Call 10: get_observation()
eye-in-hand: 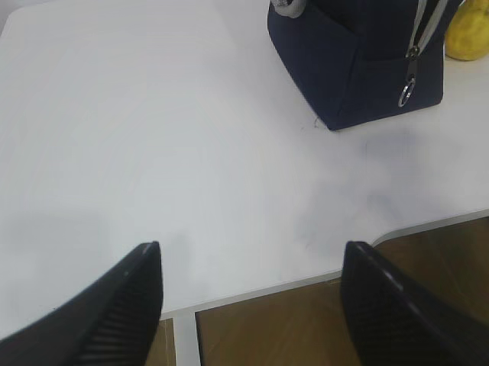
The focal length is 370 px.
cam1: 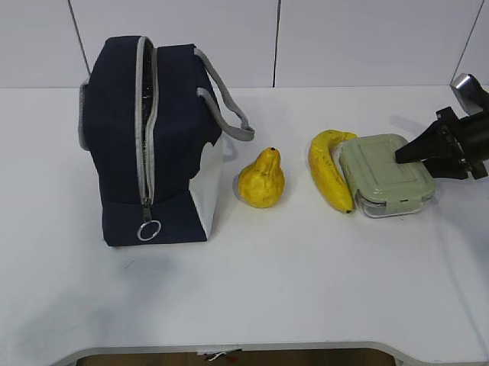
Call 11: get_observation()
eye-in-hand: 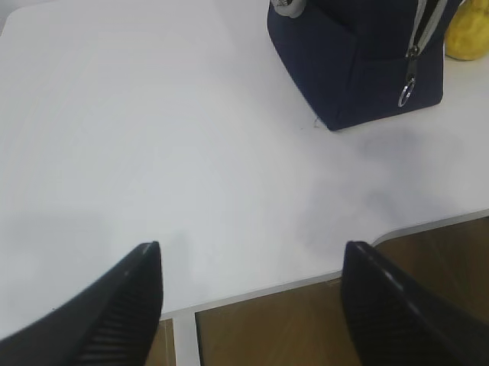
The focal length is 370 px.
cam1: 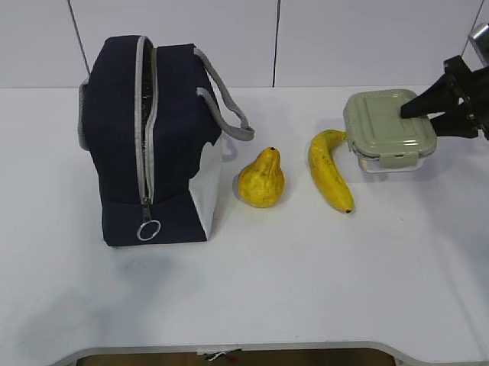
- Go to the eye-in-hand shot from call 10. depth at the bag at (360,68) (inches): 14
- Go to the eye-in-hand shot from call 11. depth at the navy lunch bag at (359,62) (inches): 14
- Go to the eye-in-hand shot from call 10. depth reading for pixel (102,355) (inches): 3
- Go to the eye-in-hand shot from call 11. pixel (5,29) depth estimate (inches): 25
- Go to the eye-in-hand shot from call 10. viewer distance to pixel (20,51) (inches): 24
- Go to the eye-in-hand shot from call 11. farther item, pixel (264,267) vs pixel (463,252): pixel (463,252)
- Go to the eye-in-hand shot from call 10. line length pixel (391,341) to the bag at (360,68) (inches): 12
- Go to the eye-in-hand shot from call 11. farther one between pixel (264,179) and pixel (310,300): pixel (310,300)
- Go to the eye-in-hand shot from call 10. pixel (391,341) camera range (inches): 3
